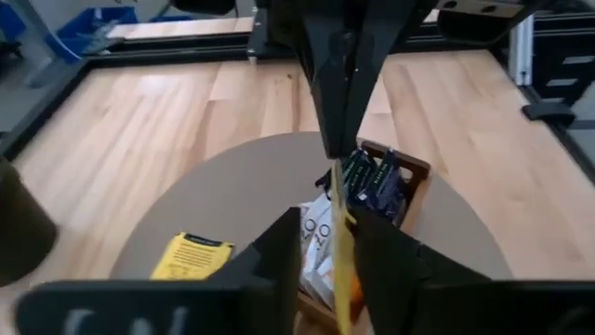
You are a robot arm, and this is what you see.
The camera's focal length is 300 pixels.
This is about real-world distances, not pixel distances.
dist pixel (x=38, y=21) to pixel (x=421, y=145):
292 cm
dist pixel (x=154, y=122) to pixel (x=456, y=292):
48 cm
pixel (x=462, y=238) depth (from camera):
30 cm
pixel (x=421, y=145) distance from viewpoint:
38 cm
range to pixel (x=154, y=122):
45 cm
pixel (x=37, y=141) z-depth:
44 cm
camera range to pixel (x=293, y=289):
8 cm
